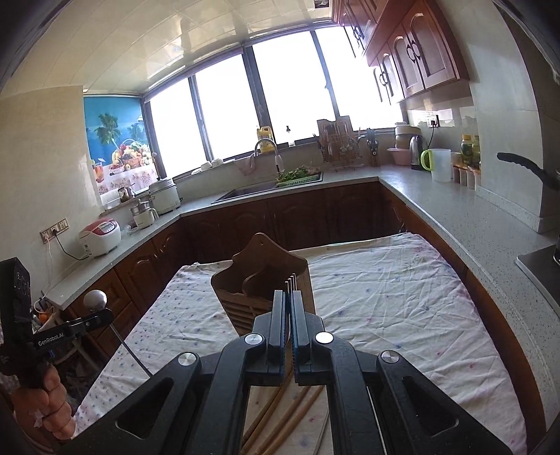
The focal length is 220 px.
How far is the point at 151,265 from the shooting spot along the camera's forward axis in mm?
1185

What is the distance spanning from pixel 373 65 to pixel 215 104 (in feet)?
5.011

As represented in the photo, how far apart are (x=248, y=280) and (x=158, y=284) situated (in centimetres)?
121.7

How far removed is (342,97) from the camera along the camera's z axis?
157.2 cm

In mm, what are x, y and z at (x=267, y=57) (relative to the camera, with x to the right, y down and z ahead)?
(-166, -1732, 1500)

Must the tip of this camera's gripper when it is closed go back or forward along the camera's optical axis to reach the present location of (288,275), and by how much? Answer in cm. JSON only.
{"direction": "forward", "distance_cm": 19.9}

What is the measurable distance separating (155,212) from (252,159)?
3.044ft

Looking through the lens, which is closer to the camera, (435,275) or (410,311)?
(410,311)

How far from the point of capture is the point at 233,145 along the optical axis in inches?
77.02

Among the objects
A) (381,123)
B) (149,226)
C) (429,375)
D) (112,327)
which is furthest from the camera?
(381,123)

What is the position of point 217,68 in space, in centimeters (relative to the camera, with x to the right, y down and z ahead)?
(-68.4, -175.1, 160.1)

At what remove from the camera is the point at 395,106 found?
4.869ft

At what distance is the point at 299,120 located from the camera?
1728mm

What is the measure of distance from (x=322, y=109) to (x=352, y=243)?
1596mm

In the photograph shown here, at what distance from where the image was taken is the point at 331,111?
1.645m

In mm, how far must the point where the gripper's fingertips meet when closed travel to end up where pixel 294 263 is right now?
190

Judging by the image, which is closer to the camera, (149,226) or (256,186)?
(149,226)

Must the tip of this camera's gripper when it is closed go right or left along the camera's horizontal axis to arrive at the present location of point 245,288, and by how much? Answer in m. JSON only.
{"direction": "left", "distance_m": 0.058}

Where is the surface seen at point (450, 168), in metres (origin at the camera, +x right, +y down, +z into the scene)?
(0.805, -0.347, 0.772)

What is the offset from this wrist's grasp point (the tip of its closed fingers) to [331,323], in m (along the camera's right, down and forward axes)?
(0.083, 0.114, 0.234)

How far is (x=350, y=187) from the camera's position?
1.210 m

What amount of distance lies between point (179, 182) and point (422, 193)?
2.148 meters

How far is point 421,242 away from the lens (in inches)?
19.58

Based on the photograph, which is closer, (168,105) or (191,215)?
(191,215)

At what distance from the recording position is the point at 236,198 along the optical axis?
1.418 metres

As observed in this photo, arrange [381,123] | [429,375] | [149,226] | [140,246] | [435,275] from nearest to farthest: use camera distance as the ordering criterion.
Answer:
[429,375], [435,275], [140,246], [149,226], [381,123]

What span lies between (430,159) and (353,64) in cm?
134.5
